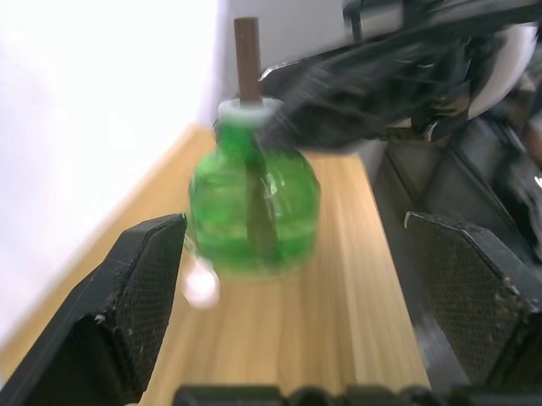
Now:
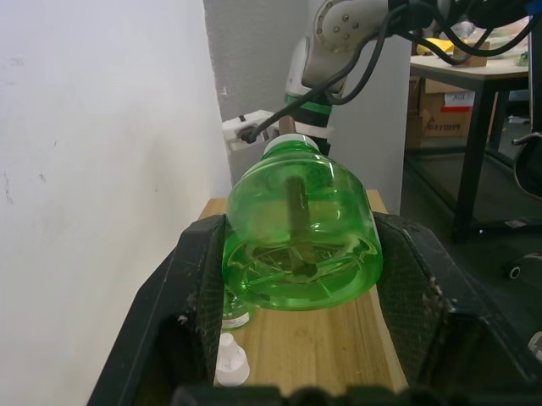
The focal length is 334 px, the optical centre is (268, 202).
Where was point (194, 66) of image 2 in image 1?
out of view
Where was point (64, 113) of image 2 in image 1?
out of view
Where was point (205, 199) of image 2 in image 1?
[185, 119]
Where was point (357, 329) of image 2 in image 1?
[324, 267]
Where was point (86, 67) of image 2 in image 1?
out of view
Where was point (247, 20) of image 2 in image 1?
out of view
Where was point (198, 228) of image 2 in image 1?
on the gripper
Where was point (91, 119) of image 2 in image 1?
out of view
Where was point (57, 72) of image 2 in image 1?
out of view
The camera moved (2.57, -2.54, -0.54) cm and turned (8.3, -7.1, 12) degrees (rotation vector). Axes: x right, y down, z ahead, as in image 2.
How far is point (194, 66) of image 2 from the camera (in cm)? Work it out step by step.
Match in image 1: out of view, so can't triangulate
Estimated depth ≈ 54.2 cm
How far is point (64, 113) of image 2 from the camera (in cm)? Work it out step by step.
Match in image 1: out of view, so can't triangulate
Estimated depth ≈ 25.6 cm
